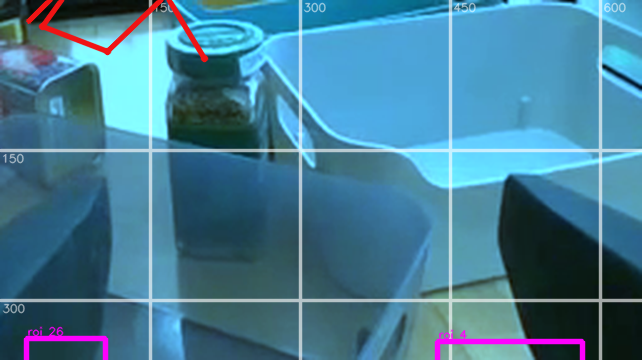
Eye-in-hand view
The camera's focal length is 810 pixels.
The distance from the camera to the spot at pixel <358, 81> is 47 centimetres.
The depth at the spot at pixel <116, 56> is 66 centimetres.
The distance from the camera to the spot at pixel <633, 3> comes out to 346 centimetres.
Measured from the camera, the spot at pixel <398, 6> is 63 centimetres away.
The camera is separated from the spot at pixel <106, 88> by 61 centimetres.
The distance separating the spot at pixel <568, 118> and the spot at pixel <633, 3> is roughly 323 centimetres.
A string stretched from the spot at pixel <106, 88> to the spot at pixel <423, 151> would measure 26 centimetres.
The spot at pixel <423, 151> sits 50 centimetres from the camera.
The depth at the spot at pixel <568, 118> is 51 centimetres.
